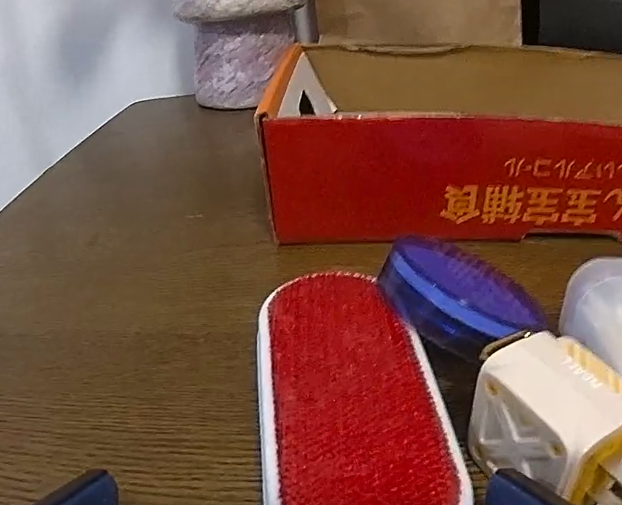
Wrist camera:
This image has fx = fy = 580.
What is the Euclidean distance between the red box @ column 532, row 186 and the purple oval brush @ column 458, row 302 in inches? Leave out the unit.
4.9

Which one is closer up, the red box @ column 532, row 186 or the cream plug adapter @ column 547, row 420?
cream plug adapter

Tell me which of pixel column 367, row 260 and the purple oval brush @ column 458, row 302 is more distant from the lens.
pixel column 367, row 260

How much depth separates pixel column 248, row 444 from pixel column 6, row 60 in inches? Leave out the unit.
19.2

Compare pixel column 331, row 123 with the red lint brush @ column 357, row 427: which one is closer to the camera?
red lint brush @ column 357, row 427

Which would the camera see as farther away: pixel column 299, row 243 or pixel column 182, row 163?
pixel column 182, row 163

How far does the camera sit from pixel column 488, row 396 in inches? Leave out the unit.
6.3

